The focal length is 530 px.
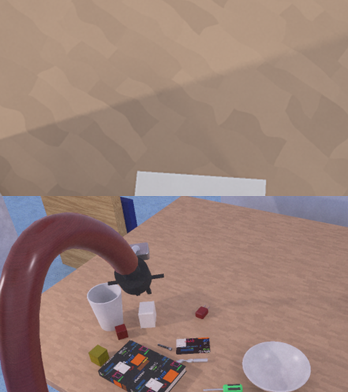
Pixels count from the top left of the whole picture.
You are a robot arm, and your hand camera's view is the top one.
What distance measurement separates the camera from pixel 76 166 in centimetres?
21.8

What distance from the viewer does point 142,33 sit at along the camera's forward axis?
23.3 cm

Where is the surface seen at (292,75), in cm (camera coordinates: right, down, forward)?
(5.0, -1.0, 22.3)

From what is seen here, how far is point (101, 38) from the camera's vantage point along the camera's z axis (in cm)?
23.4

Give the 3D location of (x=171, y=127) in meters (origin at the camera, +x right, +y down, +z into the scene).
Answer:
(-0.001, 0.012, 0.220)

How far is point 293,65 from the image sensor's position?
0.224m

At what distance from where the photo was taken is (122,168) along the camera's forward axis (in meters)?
0.217

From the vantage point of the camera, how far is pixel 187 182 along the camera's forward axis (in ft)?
0.538

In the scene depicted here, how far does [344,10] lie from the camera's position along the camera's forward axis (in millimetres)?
230

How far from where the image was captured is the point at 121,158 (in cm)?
21.8

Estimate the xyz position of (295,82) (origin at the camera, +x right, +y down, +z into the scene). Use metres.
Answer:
(0.051, -0.007, 0.222)

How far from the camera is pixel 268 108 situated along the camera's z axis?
8.64 inches
